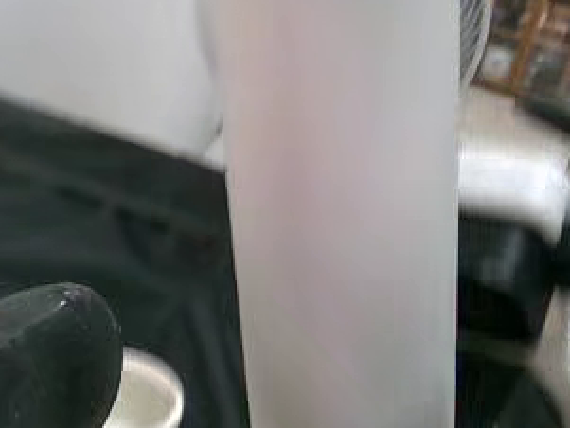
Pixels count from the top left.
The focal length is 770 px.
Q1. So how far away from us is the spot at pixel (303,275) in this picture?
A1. It's about 9.9 centimetres away.

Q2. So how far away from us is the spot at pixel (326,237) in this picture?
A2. It's about 9.8 centimetres away.

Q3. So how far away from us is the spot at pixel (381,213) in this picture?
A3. It's about 9.8 centimetres away.

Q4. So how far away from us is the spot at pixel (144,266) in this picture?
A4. It's about 43.4 centimetres away.

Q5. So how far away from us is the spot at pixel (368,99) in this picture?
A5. It's about 9.3 centimetres away.

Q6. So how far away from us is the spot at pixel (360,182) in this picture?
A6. It's about 9.6 centimetres away.

